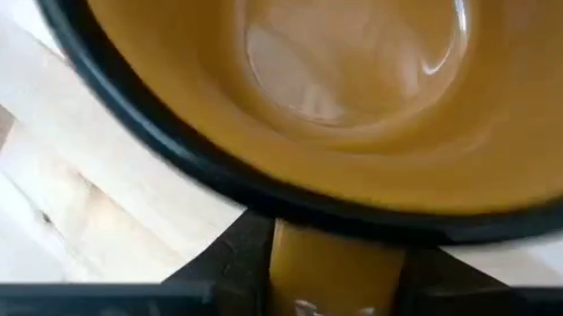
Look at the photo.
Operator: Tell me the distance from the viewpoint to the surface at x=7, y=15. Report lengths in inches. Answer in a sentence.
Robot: The depth of the surface at x=7, y=15 is 8.1 inches.
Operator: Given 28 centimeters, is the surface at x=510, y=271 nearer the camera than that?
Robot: yes
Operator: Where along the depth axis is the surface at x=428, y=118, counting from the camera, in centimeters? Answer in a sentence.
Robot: The surface at x=428, y=118 is at a depth of 12.4 centimeters.
